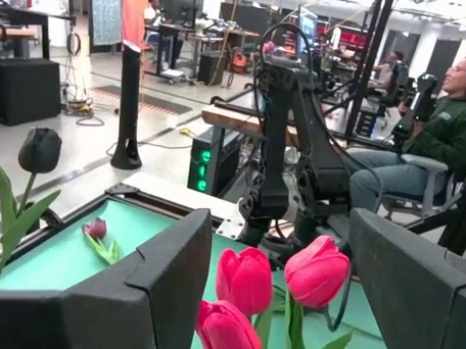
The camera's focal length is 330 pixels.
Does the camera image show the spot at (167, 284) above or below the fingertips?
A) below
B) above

A)

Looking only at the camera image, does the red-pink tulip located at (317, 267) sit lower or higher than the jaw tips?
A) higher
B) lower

B)

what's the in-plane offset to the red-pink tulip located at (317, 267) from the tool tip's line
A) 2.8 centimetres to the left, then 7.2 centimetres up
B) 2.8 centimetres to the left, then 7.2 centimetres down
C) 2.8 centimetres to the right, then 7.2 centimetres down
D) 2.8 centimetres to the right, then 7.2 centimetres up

C)

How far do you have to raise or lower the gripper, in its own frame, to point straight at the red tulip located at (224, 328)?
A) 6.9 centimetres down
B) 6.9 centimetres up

A)

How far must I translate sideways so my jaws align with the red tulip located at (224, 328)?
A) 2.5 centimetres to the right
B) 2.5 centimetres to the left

B)

